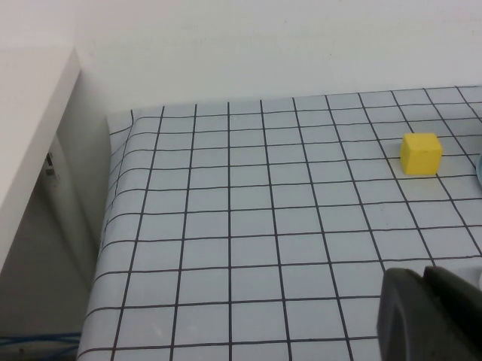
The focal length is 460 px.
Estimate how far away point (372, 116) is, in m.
0.672
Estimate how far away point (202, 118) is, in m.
0.687
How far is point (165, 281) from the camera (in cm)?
45.3
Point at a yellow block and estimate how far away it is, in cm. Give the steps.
Position in the image: (421, 154)
Edge pixels: (400, 154), (441, 154)
Size in pixels = 441 - 400 = 41 px
Physical size ~ 4.7 cm
Depth = focal length * physical size / size in pixels = 460 * 4.7 / 41 = 52.7 cm
